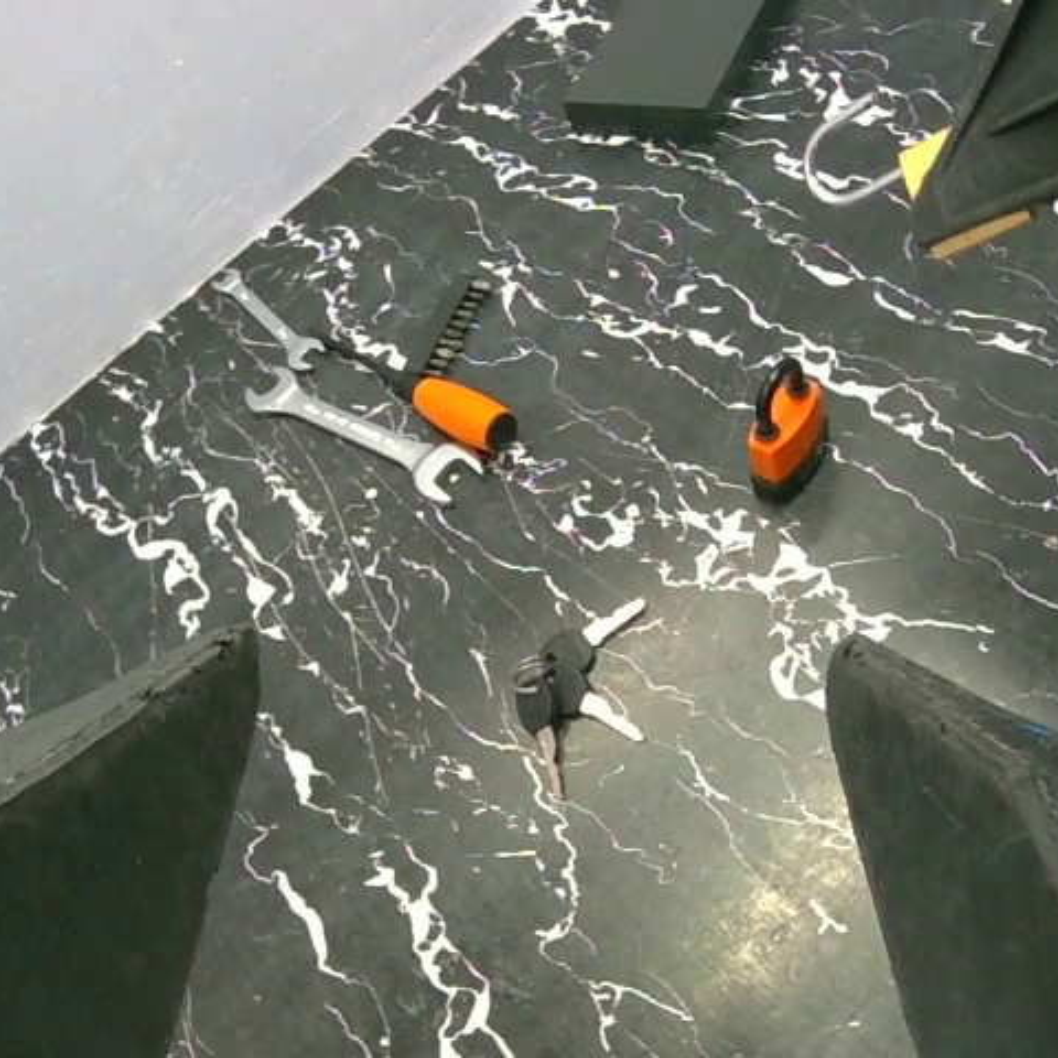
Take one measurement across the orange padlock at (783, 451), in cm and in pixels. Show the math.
Actual size: about 6.0 cm
Edge pixels: (773, 502), (801, 372)
Size in the image = sqrt((801 - 773)^2 + (502 - 372)^2) = 133 px
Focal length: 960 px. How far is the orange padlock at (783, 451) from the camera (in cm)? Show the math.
Depth = focal length * actual size / size in the image = 960 * 6.0 / 133 = 43.3 cm
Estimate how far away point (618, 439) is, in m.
0.494
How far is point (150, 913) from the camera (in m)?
0.112
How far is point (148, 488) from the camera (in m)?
0.581
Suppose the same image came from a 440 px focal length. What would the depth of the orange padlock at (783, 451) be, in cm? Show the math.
Depth = focal length * actual size / size in the image = 440 * 6.0 / 133 = 19.8 cm
